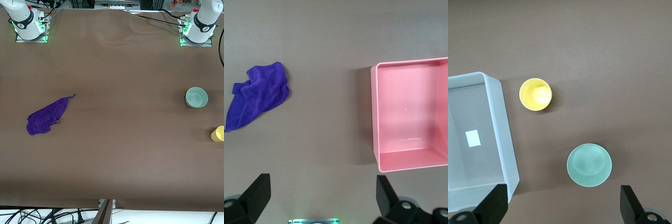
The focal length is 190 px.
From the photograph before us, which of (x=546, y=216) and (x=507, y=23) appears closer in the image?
(x=507, y=23)

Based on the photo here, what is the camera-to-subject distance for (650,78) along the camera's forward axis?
497 mm

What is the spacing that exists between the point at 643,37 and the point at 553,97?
289 millimetres

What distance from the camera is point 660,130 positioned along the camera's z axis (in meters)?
0.506

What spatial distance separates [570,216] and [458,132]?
1.345ft

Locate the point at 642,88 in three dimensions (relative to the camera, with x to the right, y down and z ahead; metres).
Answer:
(0.225, -0.063, 0.502)

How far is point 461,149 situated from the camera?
1.880 ft

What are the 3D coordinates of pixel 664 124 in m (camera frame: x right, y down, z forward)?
(0.291, 0.035, 0.504)

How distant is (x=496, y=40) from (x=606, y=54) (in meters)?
0.299

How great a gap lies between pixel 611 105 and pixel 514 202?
15.95 inches

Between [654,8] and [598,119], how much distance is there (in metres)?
0.326

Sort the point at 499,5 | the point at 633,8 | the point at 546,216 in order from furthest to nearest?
the point at 546,216 > the point at 499,5 > the point at 633,8

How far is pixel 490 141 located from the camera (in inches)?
22.13

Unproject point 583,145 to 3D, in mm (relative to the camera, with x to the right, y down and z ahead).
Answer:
(68, 94, 530)

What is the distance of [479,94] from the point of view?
554mm

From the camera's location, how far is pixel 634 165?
1.721 feet

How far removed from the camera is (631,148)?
20.52 inches

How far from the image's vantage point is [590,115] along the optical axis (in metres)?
0.526

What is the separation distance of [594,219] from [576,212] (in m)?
0.057

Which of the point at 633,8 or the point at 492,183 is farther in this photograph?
the point at 492,183

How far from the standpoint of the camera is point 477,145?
56.7 cm

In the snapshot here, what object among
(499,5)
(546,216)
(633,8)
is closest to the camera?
(633,8)

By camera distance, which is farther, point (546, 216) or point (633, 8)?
point (546, 216)
